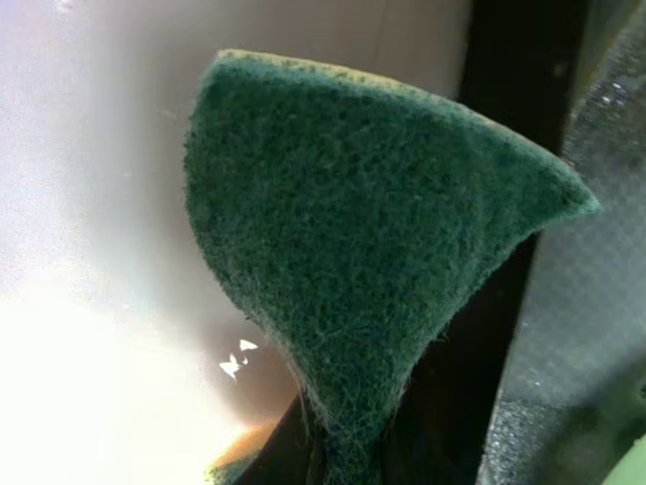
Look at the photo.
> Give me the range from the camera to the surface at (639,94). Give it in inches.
4.4
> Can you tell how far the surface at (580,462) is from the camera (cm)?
14.5
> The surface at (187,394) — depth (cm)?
12.7
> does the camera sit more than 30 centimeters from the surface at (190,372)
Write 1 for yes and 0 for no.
0
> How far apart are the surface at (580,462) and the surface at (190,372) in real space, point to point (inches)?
5.3
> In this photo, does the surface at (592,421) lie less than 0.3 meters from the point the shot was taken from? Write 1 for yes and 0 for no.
1
